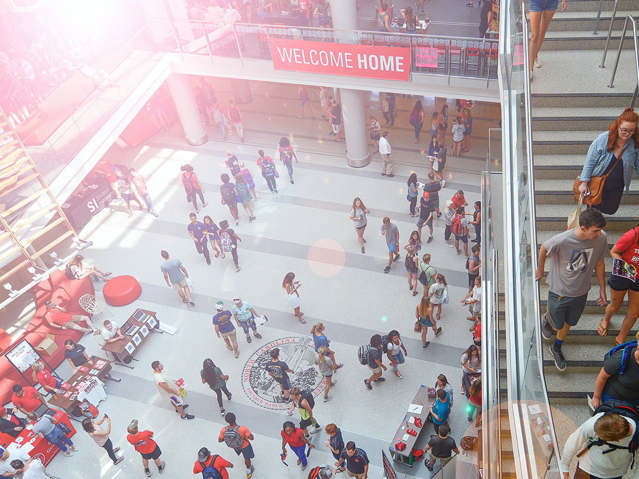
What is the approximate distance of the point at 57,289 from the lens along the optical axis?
10.8 metres

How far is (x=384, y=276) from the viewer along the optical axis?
10.5 metres

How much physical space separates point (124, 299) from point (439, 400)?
737 centimetres

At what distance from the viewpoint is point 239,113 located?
51.2 feet

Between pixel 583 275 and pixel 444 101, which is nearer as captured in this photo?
pixel 583 275

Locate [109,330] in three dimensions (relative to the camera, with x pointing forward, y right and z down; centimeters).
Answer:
(923, -411, 178)

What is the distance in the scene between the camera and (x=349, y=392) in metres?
8.40

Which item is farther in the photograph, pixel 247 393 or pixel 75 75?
pixel 75 75

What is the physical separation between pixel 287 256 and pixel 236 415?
164 inches

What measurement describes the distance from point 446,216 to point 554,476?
7.78 meters

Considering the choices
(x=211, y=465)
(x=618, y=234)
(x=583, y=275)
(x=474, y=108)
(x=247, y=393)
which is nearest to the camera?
(x=583, y=275)

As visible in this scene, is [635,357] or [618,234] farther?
[618,234]

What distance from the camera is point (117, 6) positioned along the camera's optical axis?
14372 millimetres

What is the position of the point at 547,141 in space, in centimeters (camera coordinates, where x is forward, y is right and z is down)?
(588, 291, -125)

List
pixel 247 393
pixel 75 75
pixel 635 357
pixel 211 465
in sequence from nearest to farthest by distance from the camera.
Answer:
pixel 635 357, pixel 211 465, pixel 247 393, pixel 75 75

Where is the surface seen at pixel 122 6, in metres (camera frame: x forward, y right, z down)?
(14.17, -5.91, -7.02)

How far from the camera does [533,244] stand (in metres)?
4.24

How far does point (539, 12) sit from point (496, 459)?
5417 mm

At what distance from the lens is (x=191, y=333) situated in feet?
32.7

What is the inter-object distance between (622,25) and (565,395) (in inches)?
214

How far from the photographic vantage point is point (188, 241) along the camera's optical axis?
12328 millimetres

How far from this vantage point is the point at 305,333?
31.3 feet

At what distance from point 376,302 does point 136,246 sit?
6.61 meters
